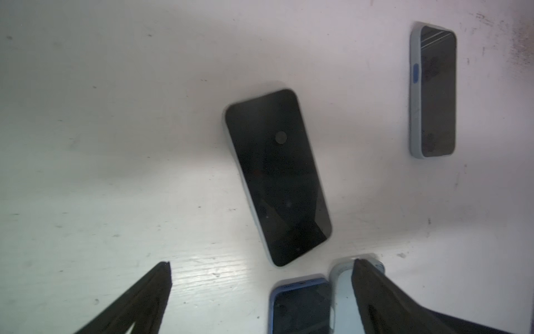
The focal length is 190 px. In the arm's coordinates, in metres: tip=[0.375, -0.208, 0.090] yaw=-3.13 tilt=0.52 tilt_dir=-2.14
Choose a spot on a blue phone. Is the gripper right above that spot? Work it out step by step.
Blue phone: pixel (301, 301)
Spot straight below the gripper: (234, 221)
Gap right in the picture: about 0.069 m
Gap up in the picture: about -0.085 m
Picture right, in the arm's axes = (cos(yaw), sin(yaw)) = (cos(-3.13), sin(-3.13)) = (-1.000, -0.012)
Picture up, in the arm's axes = (-sin(yaw), cos(yaw)) = (0.012, -1.000)
Move = gap right * picture right + gap up * picture up = 0.069 * (-1.000, -0.012) + (-0.085) * (0.012, -1.000) = (-0.070, 0.084) m
Goal = tip + move = (0.375, -0.208) + (-0.070, 0.084) = (0.305, -0.124) m
Length of the move = sqrt((-0.070)^2 + 0.084^2) = 0.109 m
Lined up (within 0.02 m)? 0.109 >= 0.02, so no
